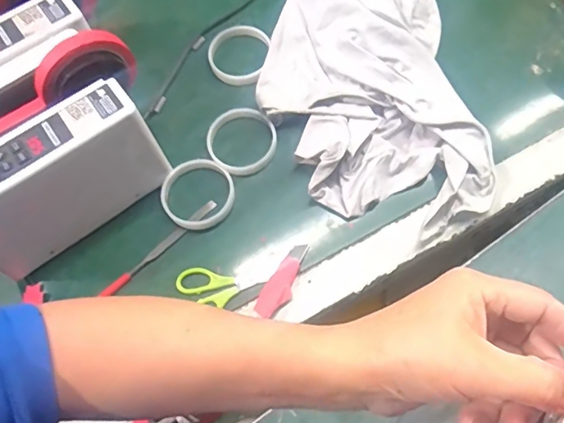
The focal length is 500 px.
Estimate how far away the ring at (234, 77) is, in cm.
64.9
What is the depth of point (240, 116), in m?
0.597
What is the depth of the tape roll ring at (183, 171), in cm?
58.0
